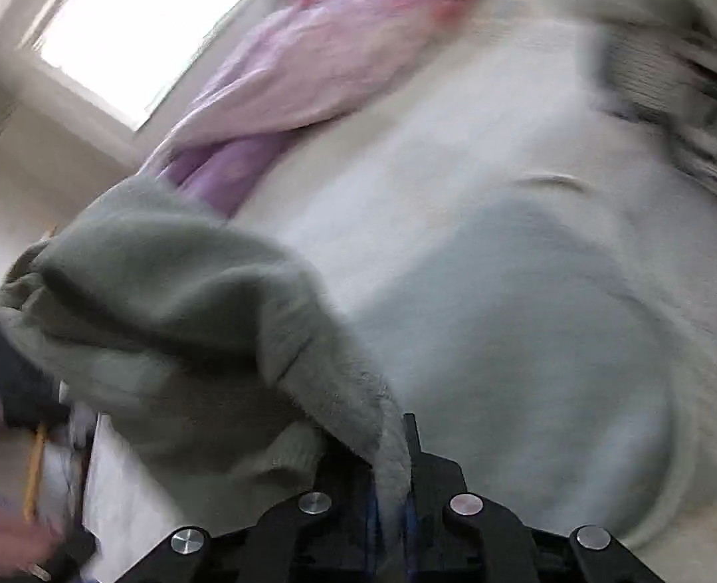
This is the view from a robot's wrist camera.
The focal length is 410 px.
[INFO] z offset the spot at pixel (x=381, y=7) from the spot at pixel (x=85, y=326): 441 mm
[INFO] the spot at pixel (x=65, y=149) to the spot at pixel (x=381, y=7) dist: 2973 mm
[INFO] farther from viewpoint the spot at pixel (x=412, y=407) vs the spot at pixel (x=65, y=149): the spot at pixel (x=65, y=149)
